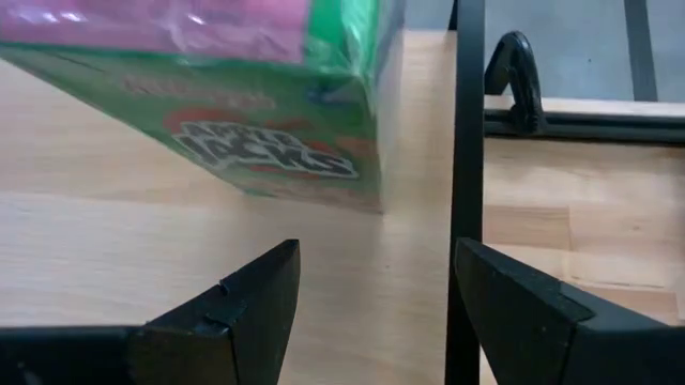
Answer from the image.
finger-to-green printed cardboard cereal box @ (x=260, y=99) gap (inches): 2.4
